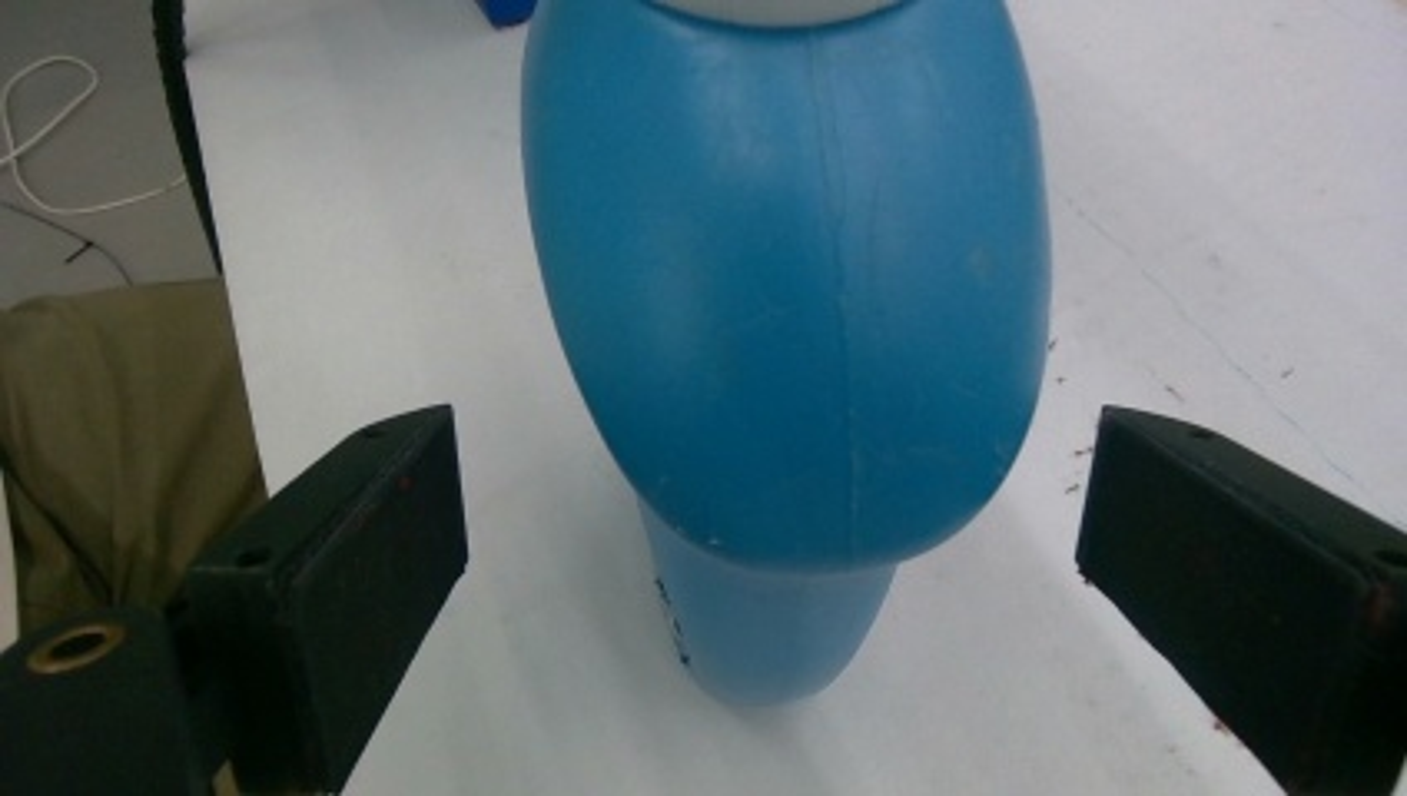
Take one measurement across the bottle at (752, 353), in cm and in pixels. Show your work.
True size ≈ 4.4 cm
Endpoints: (565, 353), (1043, 353)
Apparent size = 1043 - 565 = 478 px
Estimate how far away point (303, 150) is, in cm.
30.1
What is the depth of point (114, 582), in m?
0.350
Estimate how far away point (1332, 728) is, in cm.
6.3
